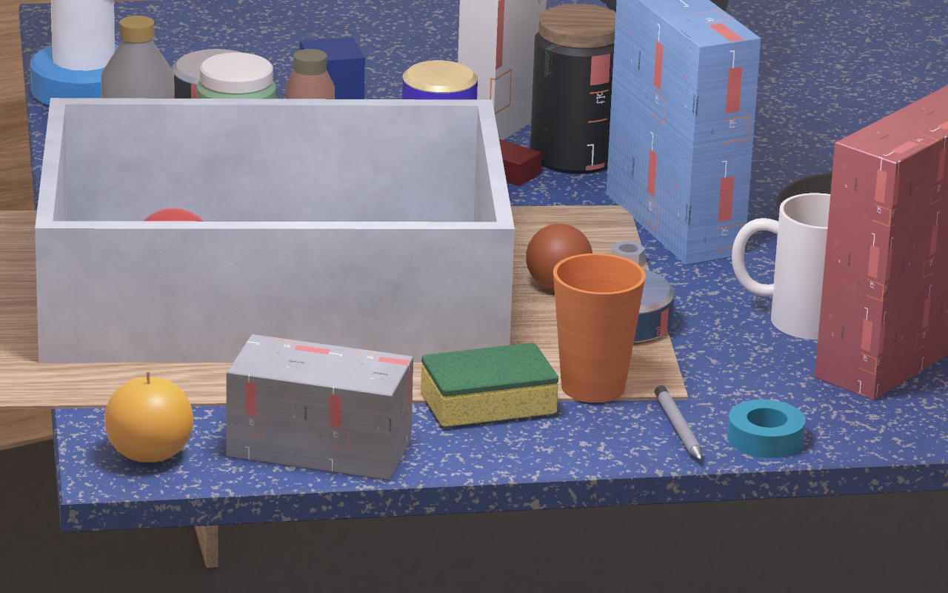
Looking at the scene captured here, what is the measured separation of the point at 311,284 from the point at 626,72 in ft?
1.38

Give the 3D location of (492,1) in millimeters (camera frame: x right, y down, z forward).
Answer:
(16, -268, 3099)

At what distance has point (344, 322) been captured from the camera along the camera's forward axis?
2.75 metres

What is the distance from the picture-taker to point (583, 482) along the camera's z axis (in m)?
2.61

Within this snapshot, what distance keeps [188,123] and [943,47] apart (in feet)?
2.86

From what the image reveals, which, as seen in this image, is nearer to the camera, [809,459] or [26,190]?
[809,459]

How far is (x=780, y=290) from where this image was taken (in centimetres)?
283.2

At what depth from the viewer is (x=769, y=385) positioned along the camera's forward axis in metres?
2.76

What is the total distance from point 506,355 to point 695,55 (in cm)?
33.7

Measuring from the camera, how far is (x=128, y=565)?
13.205ft

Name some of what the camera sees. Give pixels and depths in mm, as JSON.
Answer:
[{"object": "pen", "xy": [678, 421], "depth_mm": 2672}, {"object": "nut", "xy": [630, 251], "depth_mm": 2951}]

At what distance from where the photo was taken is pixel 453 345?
9.063 feet

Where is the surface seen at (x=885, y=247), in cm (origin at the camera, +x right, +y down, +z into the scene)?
(32.3, -3.9, 268.0)

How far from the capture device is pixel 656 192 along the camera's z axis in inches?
117.31

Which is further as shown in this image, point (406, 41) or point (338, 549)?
point (338, 549)

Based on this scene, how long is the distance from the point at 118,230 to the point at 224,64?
41.2 cm

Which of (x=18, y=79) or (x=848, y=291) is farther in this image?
(x=18, y=79)

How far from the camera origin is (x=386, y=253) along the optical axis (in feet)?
8.93
